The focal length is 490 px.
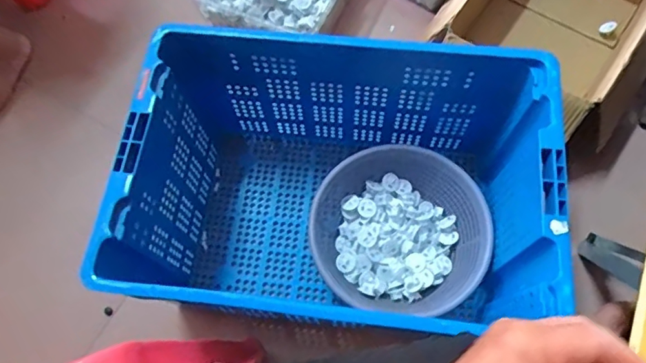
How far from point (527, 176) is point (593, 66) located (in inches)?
20.58

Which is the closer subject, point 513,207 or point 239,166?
point 513,207

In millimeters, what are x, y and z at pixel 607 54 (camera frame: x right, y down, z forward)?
(603, -269, 1038)

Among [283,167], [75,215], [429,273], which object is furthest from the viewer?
[75,215]

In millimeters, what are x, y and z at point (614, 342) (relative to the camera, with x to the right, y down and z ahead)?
(162, 90, 272)

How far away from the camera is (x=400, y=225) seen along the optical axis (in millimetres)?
872

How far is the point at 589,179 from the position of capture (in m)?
0.941

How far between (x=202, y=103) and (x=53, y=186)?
2.681 feet

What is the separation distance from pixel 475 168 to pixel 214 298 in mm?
574

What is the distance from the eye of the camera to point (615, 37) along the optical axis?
105.0cm

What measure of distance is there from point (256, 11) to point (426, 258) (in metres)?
0.582

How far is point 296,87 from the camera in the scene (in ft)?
2.736

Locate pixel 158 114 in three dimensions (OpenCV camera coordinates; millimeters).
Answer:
(-237, -96, 705)

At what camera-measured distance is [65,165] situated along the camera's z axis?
140.7 cm

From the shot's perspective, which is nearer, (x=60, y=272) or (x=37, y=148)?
(x=37, y=148)

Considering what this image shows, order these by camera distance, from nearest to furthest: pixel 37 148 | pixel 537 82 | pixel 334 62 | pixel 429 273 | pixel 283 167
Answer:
pixel 537 82 → pixel 334 62 → pixel 429 273 → pixel 283 167 → pixel 37 148

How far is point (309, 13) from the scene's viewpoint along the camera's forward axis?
0.973 m

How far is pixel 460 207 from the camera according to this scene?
0.864 metres

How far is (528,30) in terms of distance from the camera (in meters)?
1.069

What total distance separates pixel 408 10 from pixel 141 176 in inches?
28.91

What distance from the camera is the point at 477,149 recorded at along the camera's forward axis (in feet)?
3.057

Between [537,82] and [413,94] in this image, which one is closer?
[537,82]

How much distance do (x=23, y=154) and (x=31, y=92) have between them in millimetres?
185
